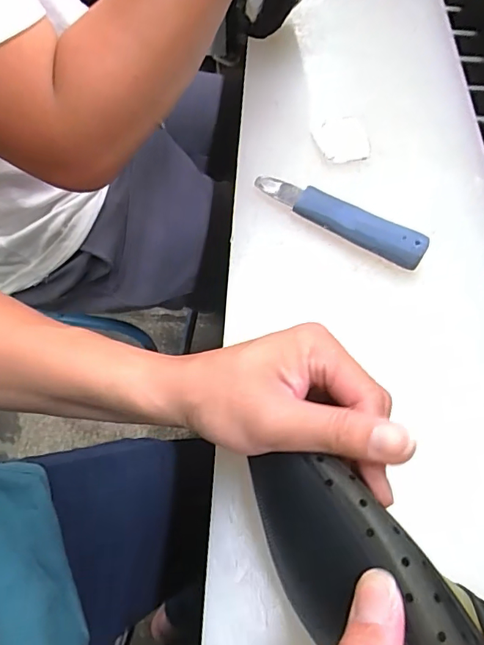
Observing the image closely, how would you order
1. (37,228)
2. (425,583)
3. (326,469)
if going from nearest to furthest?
(425,583) < (326,469) < (37,228)

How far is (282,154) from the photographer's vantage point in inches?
18.46

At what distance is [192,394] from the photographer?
0.271m

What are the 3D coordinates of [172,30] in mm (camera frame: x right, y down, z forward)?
(-47, -195, 325)

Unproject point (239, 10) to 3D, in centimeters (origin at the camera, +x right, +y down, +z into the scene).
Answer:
(-0.3, -35.1, 54.5)

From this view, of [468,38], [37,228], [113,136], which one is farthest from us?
[468,38]

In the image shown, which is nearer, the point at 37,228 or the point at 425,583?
the point at 425,583

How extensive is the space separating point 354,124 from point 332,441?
362 mm

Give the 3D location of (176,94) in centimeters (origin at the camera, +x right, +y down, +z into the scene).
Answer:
(-5.0, -17.5, 37.3)

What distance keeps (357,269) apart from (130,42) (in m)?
0.235

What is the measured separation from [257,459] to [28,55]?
290mm

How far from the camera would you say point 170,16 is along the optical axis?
0.319m

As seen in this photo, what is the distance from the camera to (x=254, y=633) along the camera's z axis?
0.272m

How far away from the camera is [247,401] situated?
252 mm

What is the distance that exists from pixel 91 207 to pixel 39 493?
0.311 meters

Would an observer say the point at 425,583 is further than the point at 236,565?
No

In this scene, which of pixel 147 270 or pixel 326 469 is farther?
pixel 147 270

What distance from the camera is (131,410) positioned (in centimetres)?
29.0

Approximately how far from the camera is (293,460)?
0.828 ft

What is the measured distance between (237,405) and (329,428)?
0.048 metres

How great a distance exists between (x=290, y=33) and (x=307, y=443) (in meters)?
0.504

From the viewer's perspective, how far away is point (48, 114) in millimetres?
330

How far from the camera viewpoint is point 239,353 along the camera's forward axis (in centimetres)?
27.3
